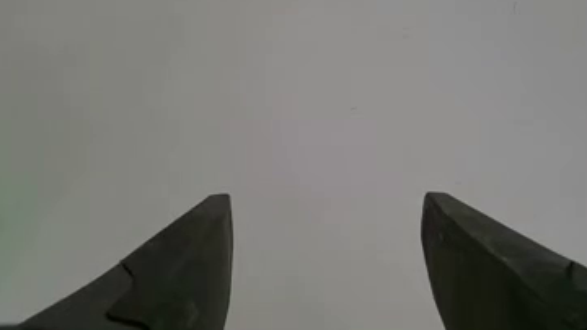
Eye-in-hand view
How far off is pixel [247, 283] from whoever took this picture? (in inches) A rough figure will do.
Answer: It's roughly 10 inches from the lens.
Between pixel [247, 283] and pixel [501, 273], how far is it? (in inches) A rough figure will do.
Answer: Approximately 7 inches.
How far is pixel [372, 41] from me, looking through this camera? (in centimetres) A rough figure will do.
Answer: Estimated at 25 centimetres.
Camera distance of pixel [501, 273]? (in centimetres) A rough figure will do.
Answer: It's roughly 8 centimetres from the lens.
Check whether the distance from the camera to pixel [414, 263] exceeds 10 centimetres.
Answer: Yes
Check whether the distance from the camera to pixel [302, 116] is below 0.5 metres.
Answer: Yes
